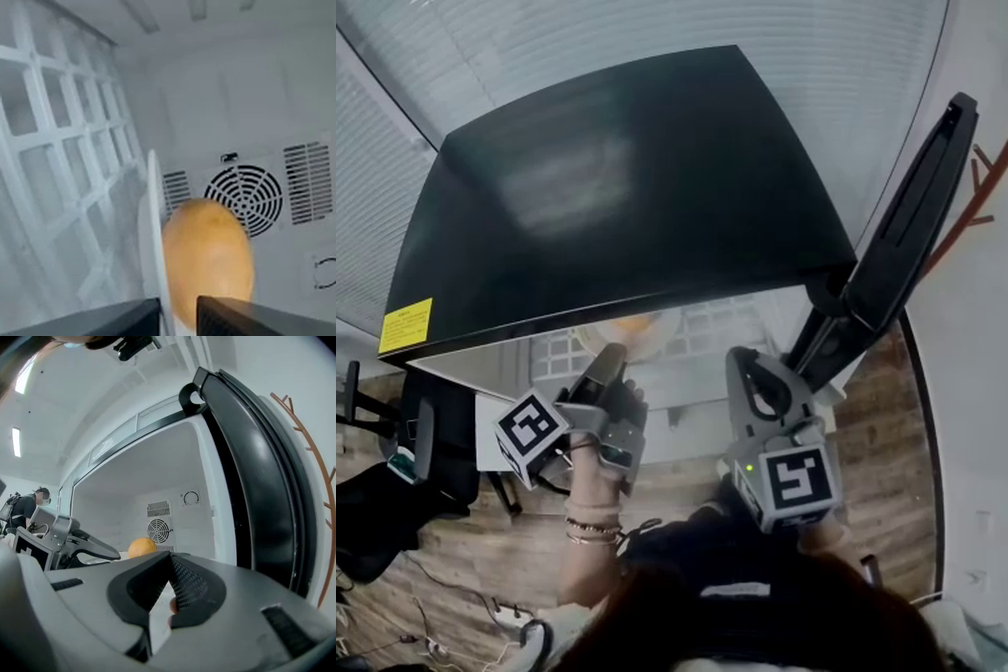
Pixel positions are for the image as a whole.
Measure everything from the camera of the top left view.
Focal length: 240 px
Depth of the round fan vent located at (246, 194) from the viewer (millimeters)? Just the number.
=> 240
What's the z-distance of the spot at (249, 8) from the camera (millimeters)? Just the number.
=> 169
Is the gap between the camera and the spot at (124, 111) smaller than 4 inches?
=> no
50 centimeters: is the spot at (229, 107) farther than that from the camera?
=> no
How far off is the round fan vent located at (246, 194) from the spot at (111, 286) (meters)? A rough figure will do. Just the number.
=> 0.16
